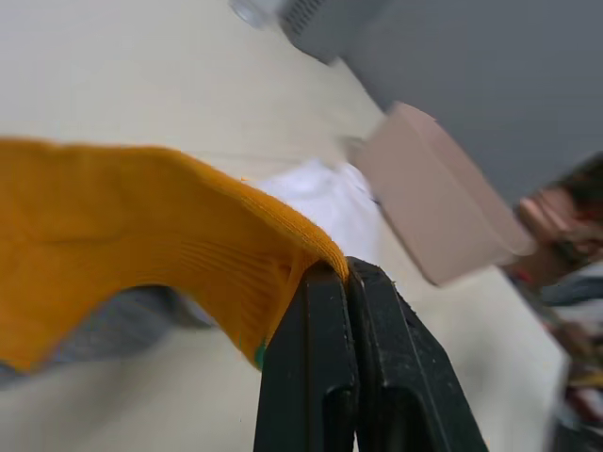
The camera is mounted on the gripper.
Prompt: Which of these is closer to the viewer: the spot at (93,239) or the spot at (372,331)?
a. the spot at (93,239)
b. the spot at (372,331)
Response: b.

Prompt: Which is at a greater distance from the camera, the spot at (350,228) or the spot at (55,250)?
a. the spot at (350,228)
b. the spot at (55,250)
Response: a.

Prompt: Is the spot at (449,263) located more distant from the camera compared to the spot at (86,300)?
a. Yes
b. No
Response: a.

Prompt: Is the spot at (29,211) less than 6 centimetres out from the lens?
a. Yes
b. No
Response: b.

